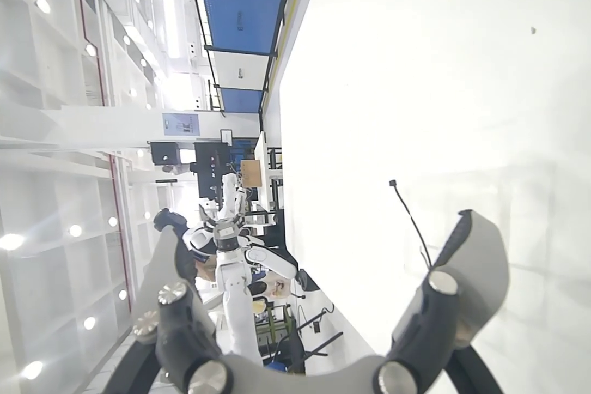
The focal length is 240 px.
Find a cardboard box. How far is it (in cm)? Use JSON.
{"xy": [250, 171], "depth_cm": 200.8}
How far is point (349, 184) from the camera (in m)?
0.374
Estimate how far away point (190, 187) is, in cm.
470.7
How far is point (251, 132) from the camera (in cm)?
448.0
